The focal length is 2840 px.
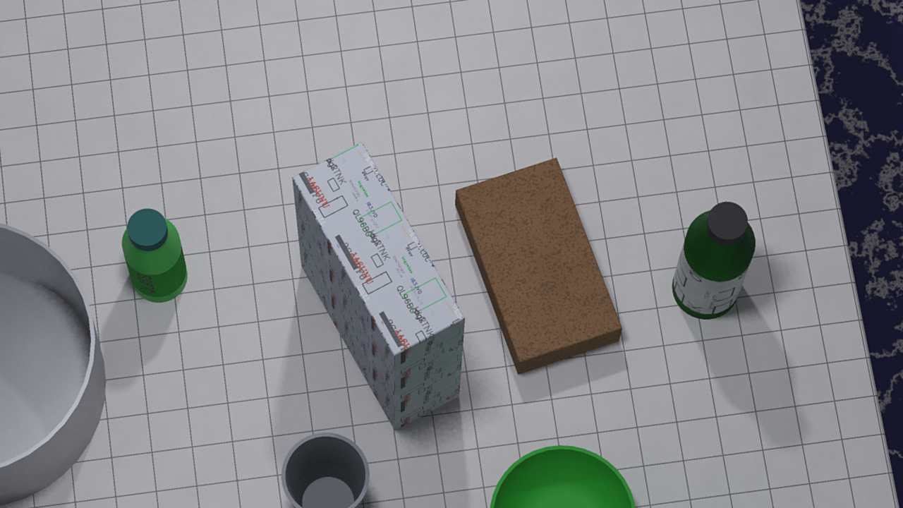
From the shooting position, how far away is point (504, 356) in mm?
2247

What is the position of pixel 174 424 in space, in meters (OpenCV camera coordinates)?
(-0.217, 0.133, 2.225)

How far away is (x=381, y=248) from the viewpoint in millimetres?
2054

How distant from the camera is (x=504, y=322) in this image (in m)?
2.220

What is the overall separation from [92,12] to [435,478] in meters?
0.483

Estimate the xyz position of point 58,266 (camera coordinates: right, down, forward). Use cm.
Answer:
(-29.9, 0.9, 216.1)

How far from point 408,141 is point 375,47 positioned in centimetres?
8.7

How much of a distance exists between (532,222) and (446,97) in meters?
0.143

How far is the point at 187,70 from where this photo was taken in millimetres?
2320

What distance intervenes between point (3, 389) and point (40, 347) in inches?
1.73

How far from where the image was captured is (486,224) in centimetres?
224.4

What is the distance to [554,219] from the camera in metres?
2.246

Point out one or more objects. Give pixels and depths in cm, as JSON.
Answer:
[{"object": "box", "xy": [537, 265], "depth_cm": 223.4}]

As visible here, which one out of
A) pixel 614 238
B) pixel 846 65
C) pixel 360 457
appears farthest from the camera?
pixel 846 65

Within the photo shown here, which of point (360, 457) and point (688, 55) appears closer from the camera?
point (360, 457)

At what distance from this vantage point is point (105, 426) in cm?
222.4

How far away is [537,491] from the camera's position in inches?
86.92
